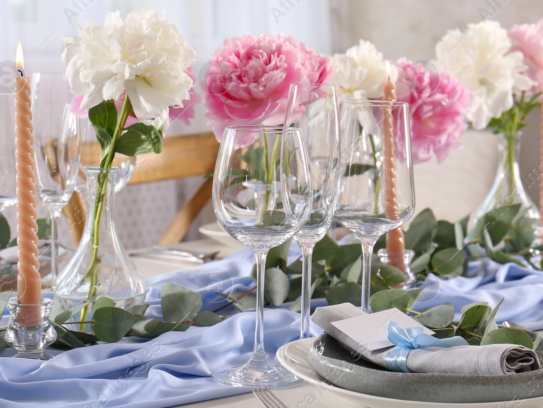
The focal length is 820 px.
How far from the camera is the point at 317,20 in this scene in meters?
3.61

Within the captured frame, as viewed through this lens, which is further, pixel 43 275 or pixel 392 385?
pixel 43 275

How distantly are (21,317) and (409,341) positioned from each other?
0.38 meters

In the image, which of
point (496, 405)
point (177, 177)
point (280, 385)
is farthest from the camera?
point (177, 177)

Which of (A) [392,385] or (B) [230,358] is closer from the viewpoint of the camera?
(A) [392,385]

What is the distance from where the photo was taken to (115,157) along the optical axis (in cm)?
104

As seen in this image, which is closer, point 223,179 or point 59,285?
point 223,179

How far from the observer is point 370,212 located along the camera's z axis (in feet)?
2.71

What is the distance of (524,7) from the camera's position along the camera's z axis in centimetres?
299

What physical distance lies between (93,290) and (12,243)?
0.39m

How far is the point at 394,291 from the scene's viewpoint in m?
0.84

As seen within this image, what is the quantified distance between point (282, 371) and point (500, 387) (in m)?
0.23

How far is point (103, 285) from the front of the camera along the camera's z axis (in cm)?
91

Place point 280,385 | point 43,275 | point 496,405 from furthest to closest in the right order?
point 43,275 > point 280,385 > point 496,405

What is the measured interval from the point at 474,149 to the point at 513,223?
88 cm

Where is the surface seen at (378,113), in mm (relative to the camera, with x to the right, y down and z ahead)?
(112, -95, 852)

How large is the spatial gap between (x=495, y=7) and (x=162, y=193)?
1.51 metres

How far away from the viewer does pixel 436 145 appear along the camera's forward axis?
1.15m

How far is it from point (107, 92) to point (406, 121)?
30cm

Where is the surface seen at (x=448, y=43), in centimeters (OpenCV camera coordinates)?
(30, -27, 137)

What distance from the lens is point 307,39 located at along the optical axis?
3.58 metres

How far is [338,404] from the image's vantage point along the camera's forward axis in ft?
2.25

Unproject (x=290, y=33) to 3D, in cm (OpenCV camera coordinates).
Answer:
(8, -73, 350)
